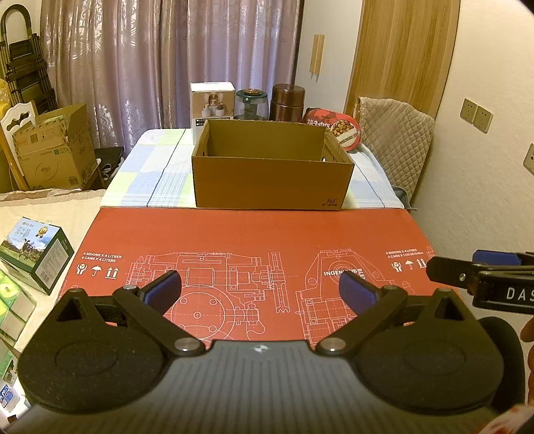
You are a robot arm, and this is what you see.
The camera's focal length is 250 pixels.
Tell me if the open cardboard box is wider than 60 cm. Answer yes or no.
No.
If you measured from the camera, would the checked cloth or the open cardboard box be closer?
The open cardboard box.
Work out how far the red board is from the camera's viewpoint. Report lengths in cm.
50.2 cm.
